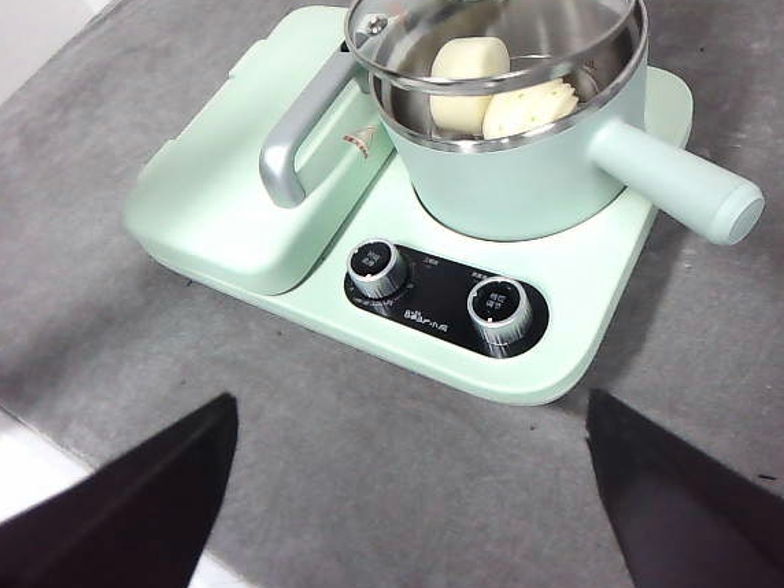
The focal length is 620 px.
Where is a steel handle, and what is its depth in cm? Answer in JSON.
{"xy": [292, 143], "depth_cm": 38.4}
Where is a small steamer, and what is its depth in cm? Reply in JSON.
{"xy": [525, 163], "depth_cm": 32.3}
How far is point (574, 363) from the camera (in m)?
0.322
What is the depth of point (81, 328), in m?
0.522
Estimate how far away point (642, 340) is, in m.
0.377
